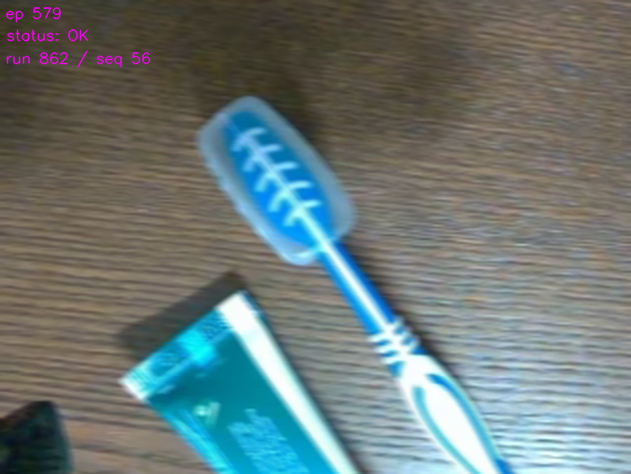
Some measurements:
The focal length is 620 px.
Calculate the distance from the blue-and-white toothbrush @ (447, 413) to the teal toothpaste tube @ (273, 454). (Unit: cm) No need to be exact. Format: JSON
{"value_cm": 4}

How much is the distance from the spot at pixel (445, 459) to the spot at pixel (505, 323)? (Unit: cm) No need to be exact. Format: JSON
{"value_cm": 4}

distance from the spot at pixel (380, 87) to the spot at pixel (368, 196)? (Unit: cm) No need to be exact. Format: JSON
{"value_cm": 3}

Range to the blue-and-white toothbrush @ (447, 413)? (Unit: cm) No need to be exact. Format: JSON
{"value_cm": 15}

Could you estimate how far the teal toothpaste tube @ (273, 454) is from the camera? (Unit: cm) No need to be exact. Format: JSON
{"value_cm": 15}

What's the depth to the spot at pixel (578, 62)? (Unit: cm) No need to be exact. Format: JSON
{"value_cm": 15}

